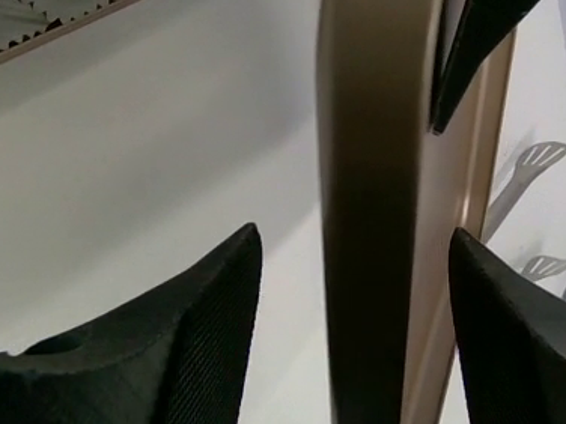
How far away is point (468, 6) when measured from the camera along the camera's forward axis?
0.401ft

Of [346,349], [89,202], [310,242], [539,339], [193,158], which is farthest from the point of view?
[310,242]

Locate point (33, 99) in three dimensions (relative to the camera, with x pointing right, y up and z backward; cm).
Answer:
(-9.8, 4.5, -24.7)

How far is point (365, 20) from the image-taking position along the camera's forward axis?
0.249 feet

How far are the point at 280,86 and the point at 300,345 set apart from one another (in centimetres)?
15.9

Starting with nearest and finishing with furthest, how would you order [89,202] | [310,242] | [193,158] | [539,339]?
[539,339], [89,202], [193,158], [310,242]

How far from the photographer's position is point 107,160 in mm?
271

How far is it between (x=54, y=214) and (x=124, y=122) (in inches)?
1.94

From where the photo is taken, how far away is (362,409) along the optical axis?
10.6 centimetres

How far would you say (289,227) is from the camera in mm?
355

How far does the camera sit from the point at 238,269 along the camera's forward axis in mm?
127

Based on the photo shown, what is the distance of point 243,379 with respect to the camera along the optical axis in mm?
135

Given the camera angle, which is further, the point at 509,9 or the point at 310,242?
the point at 310,242

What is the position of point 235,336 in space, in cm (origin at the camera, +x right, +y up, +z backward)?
(-0.9, -2.5, -12.6)

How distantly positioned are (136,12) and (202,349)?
209 mm

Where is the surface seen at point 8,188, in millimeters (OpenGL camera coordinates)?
(-106, 10, -246)

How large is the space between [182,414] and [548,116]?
2.012 ft

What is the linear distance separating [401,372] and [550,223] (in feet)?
2.001

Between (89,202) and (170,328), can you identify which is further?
(89,202)

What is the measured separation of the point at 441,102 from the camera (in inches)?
5.67

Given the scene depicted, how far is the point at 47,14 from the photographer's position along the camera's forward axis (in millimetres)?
216

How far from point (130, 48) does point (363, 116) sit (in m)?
0.215
